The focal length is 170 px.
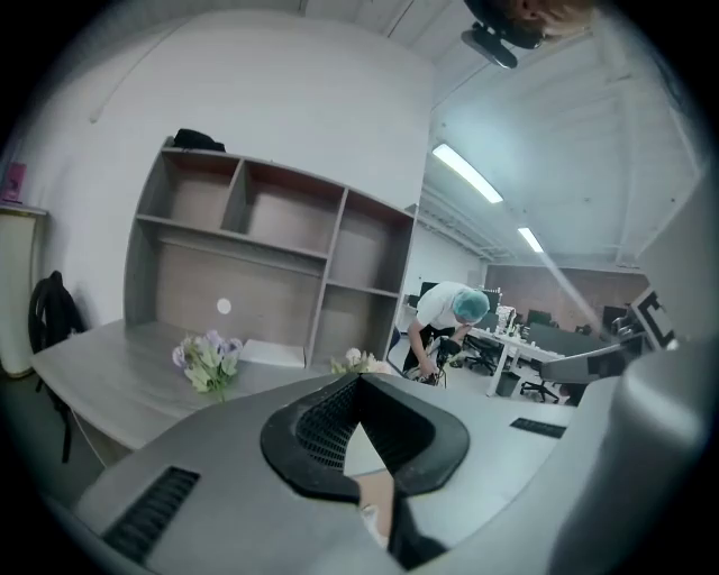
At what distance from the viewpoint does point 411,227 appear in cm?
54.7

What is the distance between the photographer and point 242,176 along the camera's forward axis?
36.8 cm

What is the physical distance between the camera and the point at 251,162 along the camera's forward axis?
35.4 centimetres

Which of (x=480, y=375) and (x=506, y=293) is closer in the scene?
(x=480, y=375)

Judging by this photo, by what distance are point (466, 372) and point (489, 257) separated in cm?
339.6

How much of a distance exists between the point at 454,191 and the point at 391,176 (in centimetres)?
249.2

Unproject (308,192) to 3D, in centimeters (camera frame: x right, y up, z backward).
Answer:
(-17.2, 32.6, -51.6)

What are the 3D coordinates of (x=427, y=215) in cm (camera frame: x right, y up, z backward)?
(148.6, 159.4, -335.0)

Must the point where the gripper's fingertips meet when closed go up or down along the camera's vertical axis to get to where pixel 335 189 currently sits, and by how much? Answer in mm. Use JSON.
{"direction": "up", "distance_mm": 356}

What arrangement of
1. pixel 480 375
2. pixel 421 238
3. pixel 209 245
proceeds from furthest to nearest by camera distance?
1. pixel 421 238
2. pixel 480 375
3. pixel 209 245

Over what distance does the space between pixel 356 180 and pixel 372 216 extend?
0.152 meters

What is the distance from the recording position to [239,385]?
30.9cm

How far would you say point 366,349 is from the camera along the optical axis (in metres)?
0.665

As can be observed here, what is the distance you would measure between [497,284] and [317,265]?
5.420 metres

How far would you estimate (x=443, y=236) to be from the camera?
3.936 m

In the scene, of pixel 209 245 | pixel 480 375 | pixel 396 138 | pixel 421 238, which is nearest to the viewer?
pixel 209 245

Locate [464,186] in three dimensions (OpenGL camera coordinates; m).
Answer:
(1.638, 1.578, -2.139)

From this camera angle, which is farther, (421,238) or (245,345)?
(421,238)

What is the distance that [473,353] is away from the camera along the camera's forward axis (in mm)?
2973

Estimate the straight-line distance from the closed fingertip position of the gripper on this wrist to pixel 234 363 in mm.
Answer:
396

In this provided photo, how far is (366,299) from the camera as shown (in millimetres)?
656

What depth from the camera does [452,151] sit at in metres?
1.220

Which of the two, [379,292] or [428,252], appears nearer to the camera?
[379,292]

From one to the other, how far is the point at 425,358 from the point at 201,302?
1293mm

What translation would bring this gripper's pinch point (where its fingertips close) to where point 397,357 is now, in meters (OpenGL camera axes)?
(0.588, -1.039, -2.389)

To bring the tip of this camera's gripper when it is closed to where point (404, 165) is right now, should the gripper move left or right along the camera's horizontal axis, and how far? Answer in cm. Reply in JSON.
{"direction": "right", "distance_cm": 19.7}

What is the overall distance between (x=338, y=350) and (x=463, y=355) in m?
3.255
